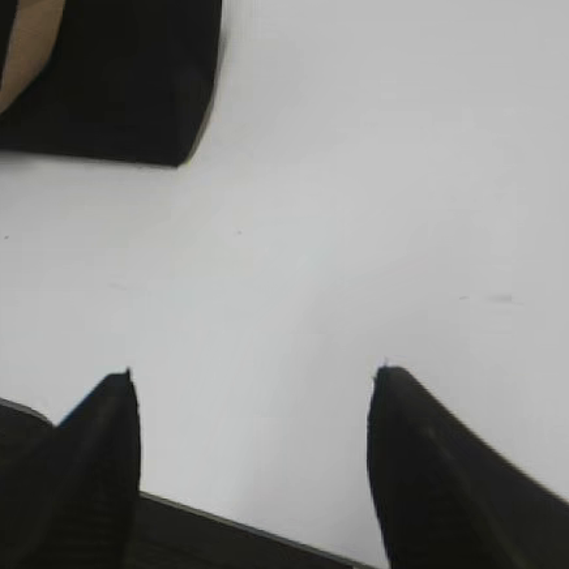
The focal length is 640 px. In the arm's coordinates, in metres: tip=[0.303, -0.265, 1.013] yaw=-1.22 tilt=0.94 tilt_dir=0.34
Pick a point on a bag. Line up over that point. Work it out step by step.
Bag: pixel (106, 78)
Spot straight below the gripper: (244, 564)
Gap right in the picture ≈ -0.083 m
Gap up in the picture ≈ 0.271 m
Picture right, in the arm's axes = (cos(yaw), sin(yaw)) = (cos(-1.22), sin(-1.22)) = (0.344, -0.939)
Picture up, in the arm's axes = (-sin(yaw), cos(yaw)) = (0.939, 0.344)
Move = gap right × picture right + gap up × picture up = -0.083 × (0.344, -0.939) + 0.271 × (0.939, 0.344) = (0.226, 0.171) m
New position = tip + move = (0.303, -0.265) + (0.226, 0.171) = (0.529, -0.094) m
Distance to move = √(0.226² + 0.171²) = 0.283 m
Lined up already (within 0.02 m)? 0.283 ≥ 0.02, so no
